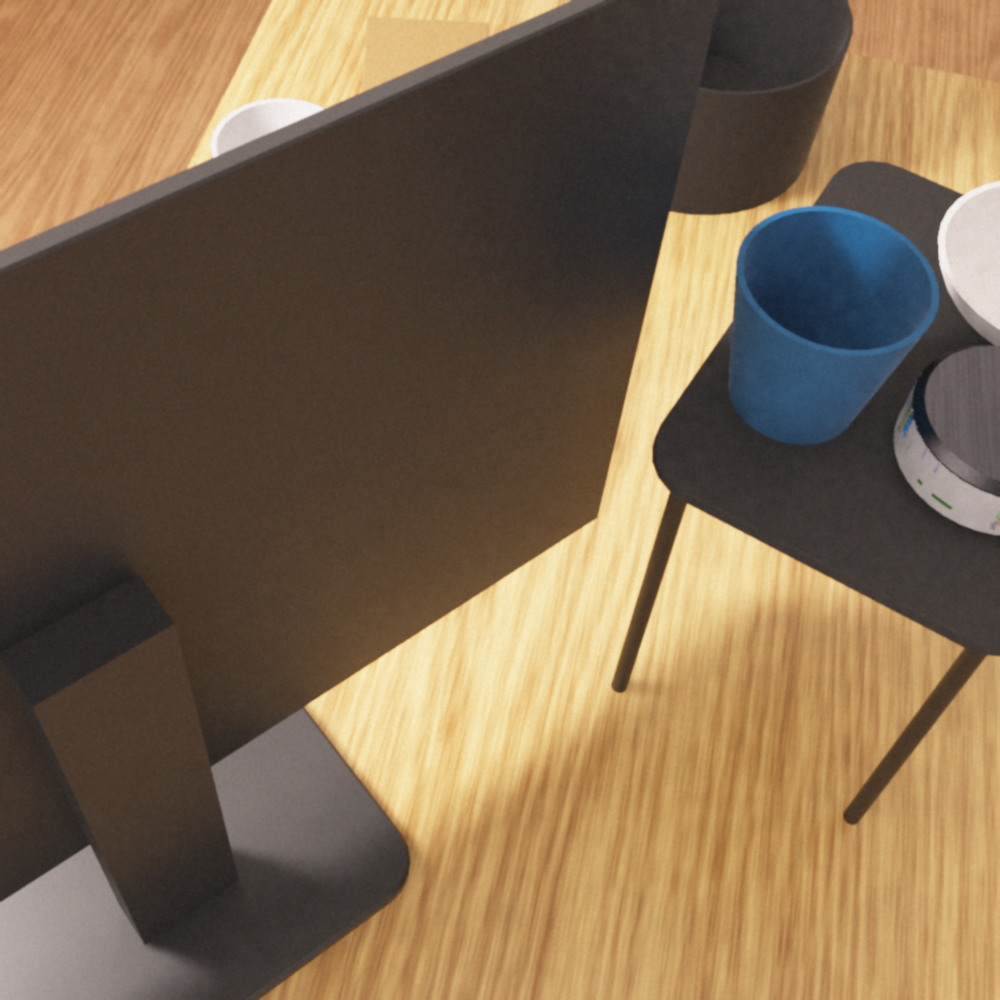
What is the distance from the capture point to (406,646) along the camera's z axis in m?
0.802

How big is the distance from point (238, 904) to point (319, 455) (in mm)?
294

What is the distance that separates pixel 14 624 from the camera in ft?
1.541

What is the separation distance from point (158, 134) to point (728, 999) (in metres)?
2.019

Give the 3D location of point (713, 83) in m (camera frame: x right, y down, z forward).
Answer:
(0.174, -0.339, 1.112)

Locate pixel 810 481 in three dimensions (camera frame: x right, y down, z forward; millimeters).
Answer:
(136, -8, 599)

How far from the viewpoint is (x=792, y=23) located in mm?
1069

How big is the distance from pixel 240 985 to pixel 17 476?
14.14 inches

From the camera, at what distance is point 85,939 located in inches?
26.93

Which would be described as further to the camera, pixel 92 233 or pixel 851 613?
pixel 851 613

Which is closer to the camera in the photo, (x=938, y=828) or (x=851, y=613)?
(x=938, y=828)

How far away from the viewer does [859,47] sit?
265.0cm

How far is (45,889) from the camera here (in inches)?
27.43

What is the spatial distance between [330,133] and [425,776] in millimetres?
441

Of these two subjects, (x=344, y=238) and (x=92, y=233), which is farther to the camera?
(x=344, y=238)

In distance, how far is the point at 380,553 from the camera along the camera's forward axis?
61.1 cm

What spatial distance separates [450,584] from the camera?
0.685 metres

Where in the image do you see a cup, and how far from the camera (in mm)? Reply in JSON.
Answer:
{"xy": [827, 303], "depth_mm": 619}
